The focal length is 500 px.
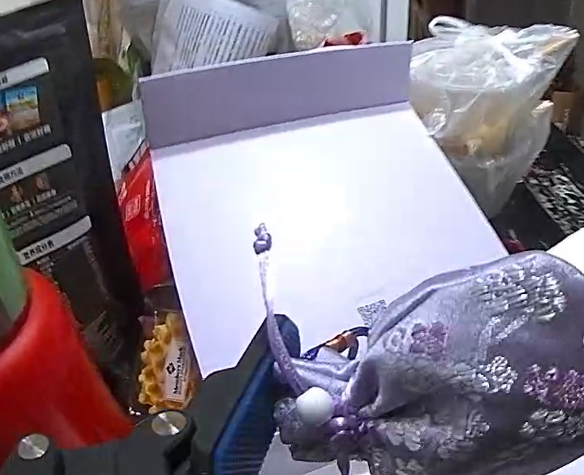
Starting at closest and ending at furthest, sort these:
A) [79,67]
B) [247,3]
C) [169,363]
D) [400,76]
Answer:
[79,67] < [169,363] < [400,76] < [247,3]

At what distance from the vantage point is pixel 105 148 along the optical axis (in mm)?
309

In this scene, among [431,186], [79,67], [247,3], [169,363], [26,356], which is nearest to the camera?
[26,356]

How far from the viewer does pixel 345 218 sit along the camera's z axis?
342 mm

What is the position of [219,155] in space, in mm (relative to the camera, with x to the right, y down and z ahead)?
(-56, -59, 368)

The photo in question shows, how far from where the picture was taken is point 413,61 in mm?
410

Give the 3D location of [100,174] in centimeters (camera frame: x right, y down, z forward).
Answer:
(-12.8, -3.8, 31.1)

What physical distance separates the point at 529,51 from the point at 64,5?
0.393 metres

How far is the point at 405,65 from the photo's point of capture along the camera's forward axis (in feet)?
1.292

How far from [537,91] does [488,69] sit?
0.213ft

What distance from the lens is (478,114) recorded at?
0.401 meters

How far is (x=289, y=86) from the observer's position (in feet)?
1.228

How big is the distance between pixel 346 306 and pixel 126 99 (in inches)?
14.38

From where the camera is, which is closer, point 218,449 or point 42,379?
point 218,449

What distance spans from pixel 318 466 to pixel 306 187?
0.190m

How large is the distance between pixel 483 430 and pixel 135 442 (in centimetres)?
5.9

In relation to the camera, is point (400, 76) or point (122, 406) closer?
point (122, 406)

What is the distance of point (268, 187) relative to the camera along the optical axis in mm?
354

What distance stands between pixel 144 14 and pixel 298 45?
0.201 meters

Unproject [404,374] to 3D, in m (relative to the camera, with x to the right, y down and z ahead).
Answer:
(0.018, 0.023, 0.080)

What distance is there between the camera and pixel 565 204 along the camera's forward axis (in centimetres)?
51.9

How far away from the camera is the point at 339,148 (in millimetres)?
377

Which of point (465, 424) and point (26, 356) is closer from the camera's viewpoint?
point (465, 424)
